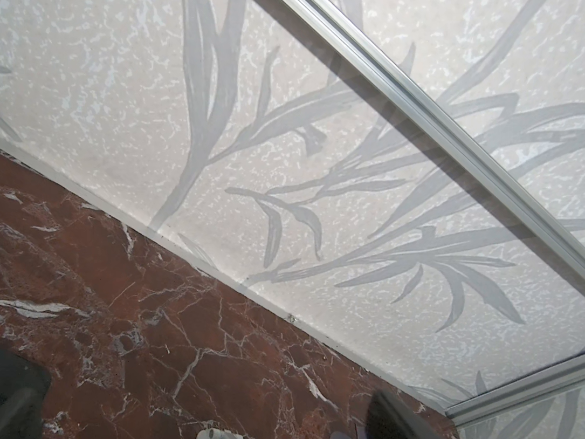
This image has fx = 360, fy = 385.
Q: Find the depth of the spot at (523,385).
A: Approximately 89.8 cm.
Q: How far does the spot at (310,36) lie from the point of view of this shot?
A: Approximately 45.2 cm.
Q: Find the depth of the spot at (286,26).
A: Approximately 44.0 cm.
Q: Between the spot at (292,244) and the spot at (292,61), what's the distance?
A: Approximately 28.9 cm.
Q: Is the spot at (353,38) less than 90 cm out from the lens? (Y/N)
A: Y.
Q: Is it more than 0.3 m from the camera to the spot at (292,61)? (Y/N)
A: Y.
